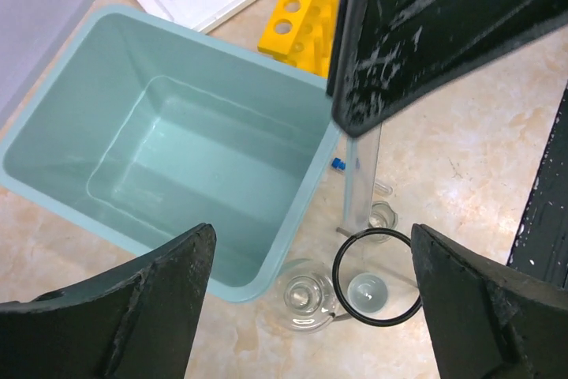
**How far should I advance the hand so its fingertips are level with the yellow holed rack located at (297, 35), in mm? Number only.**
314

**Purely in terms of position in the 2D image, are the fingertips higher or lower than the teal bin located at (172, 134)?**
lower

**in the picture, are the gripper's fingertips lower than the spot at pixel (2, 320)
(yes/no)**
no

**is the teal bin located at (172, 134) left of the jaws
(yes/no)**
yes

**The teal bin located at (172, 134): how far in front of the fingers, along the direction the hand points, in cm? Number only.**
27.6

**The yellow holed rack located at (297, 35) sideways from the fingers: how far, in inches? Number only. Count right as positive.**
-0.7

